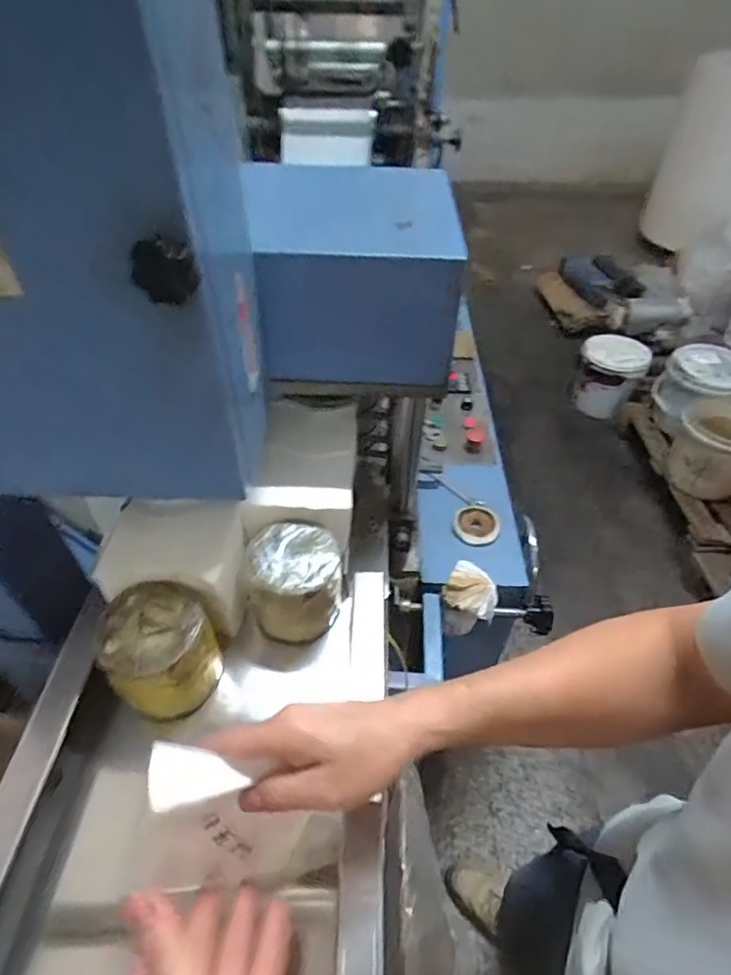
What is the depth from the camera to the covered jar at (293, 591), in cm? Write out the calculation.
Opposite edges: (294, 522), (294, 645)
Real span across the line of sight ≈ 13.0 cm
Span in pixels = 645 − 522 = 123 px
Focal length ≈ 530 px
Distance = focal length × real span ÷ span in pixels = 530 × 13.0 ÷ 123 = 56.0 cm
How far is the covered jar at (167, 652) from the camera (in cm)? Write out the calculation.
Opposite edges: (159, 581), (159, 721)
Real span across the line of sight ≈ 13.3 cm
Span in pixels = 721 − 581 = 140 px
Distance = focal length × real span ÷ span in pixels = 530 × 13.3 ÷ 140 = 50.4 cm
